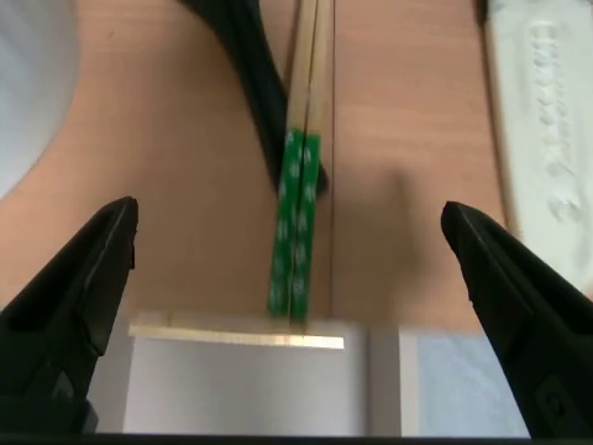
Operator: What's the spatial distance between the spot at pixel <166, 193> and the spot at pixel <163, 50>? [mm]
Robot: Somewhere around 69 mm.
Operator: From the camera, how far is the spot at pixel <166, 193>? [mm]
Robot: It's about 173 mm away.
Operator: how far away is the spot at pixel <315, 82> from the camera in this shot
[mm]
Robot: Somewhere near 174 mm.
